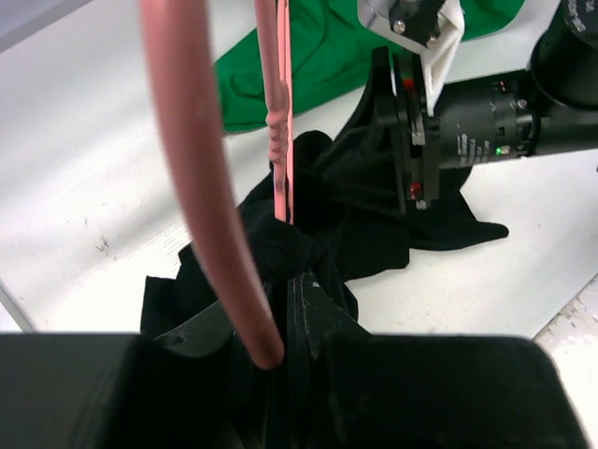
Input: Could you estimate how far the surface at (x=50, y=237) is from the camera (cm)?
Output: 42.2 centimetres
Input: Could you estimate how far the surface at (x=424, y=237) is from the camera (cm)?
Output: 41.3 centimetres
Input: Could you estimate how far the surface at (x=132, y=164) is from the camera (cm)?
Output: 44.5 centimetres
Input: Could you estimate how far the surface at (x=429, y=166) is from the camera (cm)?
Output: 23.7 centimetres
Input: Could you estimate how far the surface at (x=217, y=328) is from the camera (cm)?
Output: 8.0 centimetres
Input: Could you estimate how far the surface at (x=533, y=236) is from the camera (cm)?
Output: 46.5 centimetres
